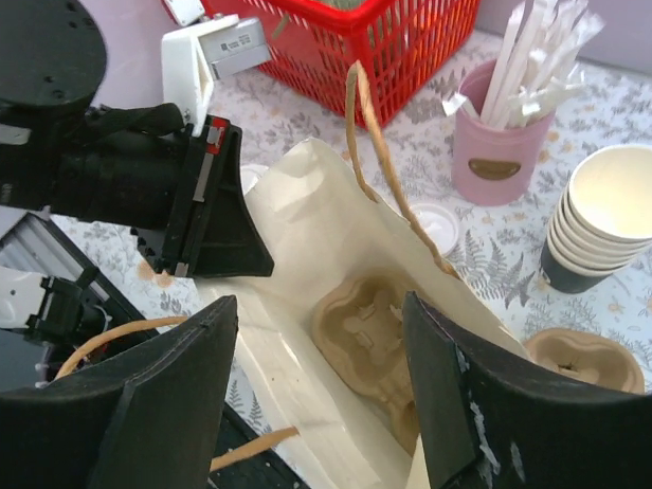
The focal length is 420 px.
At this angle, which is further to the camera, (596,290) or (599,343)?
(596,290)

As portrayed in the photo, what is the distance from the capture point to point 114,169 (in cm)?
21.5

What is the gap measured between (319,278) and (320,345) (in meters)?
0.060

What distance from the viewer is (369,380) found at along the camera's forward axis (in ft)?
1.256

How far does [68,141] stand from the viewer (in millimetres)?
189

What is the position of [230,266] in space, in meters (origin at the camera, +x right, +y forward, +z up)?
(-0.068, 0.294, -0.015)

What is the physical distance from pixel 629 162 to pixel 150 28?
2.582ft

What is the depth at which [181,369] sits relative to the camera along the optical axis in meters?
0.090

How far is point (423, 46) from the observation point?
591 millimetres

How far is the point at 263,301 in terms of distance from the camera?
308 millimetres

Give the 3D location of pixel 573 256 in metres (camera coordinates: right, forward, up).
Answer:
(0.232, 0.388, -0.011)

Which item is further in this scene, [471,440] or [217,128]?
[217,128]

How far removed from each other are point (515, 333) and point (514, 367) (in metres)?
0.454

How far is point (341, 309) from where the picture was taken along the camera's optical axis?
0.378 m

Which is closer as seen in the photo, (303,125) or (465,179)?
(465,179)

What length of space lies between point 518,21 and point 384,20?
0.142 m

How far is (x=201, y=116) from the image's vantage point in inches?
9.00

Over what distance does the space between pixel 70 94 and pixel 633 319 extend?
1.832 ft

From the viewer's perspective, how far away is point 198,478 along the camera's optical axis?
103mm

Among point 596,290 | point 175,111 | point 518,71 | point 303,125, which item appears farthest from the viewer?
point 303,125

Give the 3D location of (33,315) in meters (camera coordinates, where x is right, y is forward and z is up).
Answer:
(-0.349, 0.487, -0.085)

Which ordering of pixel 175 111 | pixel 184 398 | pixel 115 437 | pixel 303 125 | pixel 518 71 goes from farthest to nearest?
1. pixel 303 125
2. pixel 518 71
3. pixel 175 111
4. pixel 184 398
5. pixel 115 437

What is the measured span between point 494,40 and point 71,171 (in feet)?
2.284
